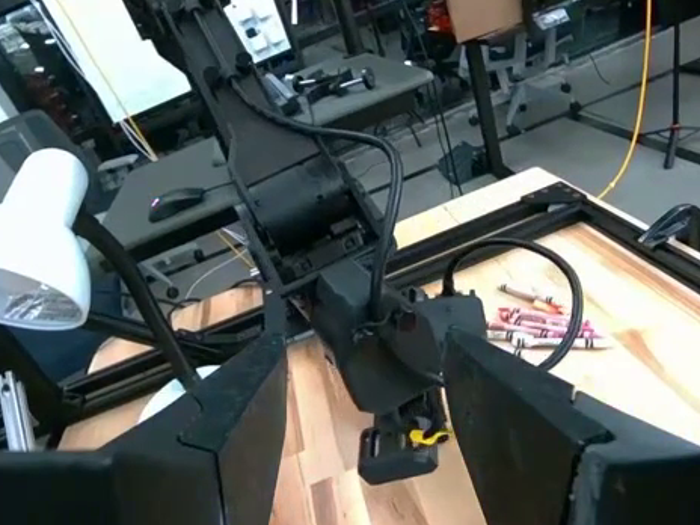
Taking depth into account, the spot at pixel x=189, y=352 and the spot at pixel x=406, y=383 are 40 cm apart.
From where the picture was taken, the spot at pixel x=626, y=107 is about 282 cm away.
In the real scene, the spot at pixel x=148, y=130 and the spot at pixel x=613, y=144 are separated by 263 cm, point to point.
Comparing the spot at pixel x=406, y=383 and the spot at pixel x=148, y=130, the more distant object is the spot at pixel x=148, y=130.
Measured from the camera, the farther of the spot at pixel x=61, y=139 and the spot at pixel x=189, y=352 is the spot at pixel x=61, y=139.
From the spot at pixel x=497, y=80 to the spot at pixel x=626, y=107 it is 79 cm.
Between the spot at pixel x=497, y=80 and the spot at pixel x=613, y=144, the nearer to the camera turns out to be the spot at pixel x=613, y=144.
